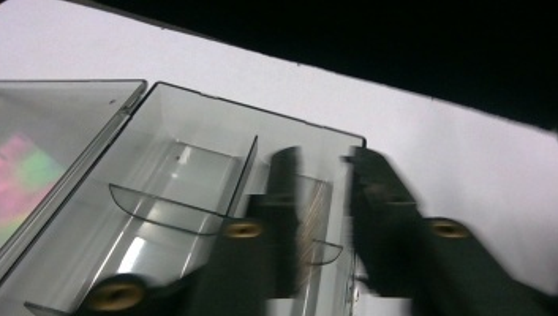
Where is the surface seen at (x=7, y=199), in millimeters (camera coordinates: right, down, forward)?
(-141, 22, 182)

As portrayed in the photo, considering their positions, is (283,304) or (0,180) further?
(0,180)

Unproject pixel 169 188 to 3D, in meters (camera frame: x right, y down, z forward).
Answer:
(-0.063, 0.018, 0.200)

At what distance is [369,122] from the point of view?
277mm

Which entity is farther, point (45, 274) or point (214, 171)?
point (214, 171)

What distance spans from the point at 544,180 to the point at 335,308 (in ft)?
0.703

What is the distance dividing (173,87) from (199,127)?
29 millimetres

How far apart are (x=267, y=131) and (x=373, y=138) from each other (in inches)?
3.97

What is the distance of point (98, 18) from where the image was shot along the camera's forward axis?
12.22 inches

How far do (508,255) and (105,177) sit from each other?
24.0cm

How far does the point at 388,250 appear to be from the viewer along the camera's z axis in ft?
0.252

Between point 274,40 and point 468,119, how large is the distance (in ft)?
1.171

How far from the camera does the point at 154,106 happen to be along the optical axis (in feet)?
0.647

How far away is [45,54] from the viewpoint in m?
0.266

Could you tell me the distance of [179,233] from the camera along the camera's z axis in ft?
0.603

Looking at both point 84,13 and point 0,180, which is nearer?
point 0,180

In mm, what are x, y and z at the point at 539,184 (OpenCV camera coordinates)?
(207, 21, 261)

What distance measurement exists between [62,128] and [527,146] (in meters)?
0.360

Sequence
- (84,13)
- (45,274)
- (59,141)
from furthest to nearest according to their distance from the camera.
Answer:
1. (84,13)
2. (59,141)
3. (45,274)

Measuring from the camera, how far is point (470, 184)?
0.248m

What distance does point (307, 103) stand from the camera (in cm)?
27.9

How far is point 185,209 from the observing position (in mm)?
186

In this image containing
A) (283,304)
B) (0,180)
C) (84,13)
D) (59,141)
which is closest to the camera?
(283,304)
